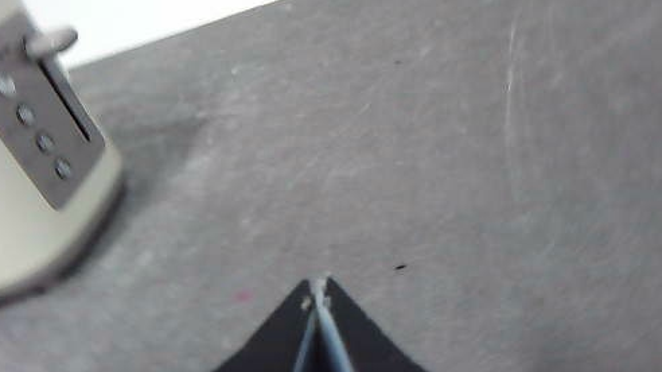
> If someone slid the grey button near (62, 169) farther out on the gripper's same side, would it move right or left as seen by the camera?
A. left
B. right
A
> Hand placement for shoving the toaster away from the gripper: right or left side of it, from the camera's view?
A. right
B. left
A
